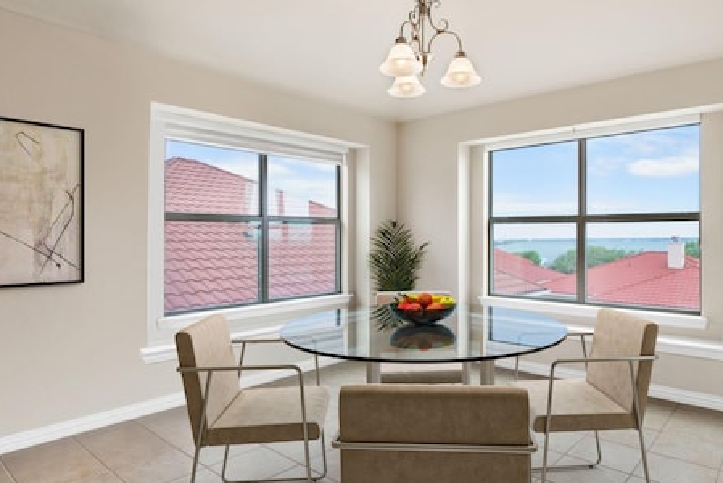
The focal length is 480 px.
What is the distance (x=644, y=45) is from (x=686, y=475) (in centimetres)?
254

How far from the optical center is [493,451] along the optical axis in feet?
4.00

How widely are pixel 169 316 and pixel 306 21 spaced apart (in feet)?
7.56

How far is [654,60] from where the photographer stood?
123 inches

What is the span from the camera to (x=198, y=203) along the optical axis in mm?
3893

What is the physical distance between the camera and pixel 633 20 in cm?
264

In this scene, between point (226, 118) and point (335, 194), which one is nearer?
point (226, 118)

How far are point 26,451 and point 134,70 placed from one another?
239cm

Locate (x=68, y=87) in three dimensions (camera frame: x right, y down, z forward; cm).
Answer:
(-175, -93, 304)

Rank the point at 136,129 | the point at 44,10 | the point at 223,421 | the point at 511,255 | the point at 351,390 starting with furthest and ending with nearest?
the point at 511,255, the point at 136,129, the point at 44,10, the point at 223,421, the point at 351,390

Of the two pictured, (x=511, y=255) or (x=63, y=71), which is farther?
(x=511, y=255)

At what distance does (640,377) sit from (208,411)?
1.80 m

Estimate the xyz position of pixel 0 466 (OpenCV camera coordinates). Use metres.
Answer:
(-1.89, 1.19, 2.70)

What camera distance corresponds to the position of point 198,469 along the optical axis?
8.51 feet

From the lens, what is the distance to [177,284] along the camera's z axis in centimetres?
376

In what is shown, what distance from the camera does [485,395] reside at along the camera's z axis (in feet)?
4.00

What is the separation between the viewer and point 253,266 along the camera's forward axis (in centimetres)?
426

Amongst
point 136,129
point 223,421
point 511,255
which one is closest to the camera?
point 223,421

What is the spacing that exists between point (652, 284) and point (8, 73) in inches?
178

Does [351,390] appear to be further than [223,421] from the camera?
No

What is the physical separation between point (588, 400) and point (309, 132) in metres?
3.18

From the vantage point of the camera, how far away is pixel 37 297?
2964 millimetres

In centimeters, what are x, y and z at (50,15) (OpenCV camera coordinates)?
(-175, -128, 287)
